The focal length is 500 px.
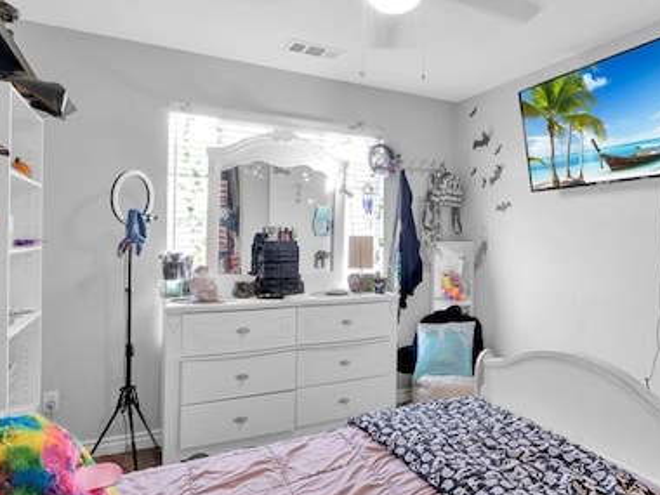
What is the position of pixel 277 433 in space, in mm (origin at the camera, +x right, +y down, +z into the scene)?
(-302, 1145, 3220)

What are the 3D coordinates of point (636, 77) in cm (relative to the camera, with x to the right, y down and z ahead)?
(158, -88, 236)

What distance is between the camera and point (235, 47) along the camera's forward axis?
3250mm

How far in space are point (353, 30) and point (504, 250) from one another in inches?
77.7

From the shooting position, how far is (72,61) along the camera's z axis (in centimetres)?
318

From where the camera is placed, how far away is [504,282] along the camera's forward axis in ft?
12.3

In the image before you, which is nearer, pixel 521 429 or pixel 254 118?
pixel 521 429

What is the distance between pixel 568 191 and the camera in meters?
3.10

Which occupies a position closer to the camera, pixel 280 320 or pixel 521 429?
pixel 521 429

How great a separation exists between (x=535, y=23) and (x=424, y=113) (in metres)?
1.54

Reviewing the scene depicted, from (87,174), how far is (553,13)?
2838 millimetres

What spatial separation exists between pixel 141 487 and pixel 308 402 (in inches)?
69.3

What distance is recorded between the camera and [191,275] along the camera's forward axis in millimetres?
3364

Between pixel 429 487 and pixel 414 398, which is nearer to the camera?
pixel 429 487

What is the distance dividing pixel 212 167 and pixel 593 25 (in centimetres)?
252

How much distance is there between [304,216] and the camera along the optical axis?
12.2 ft

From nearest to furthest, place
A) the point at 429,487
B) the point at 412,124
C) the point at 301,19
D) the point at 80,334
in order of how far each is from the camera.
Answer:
the point at 429,487, the point at 301,19, the point at 80,334, the point at 412,124

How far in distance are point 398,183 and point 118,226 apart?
2008 mm

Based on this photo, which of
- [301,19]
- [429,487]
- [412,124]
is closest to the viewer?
[429,487]

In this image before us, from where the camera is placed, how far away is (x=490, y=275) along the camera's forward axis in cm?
390

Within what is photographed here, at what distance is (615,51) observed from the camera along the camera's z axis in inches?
107

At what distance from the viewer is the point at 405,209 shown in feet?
13.0

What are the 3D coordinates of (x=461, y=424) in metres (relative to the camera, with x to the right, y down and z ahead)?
(0.48, 0.64, 1.78)
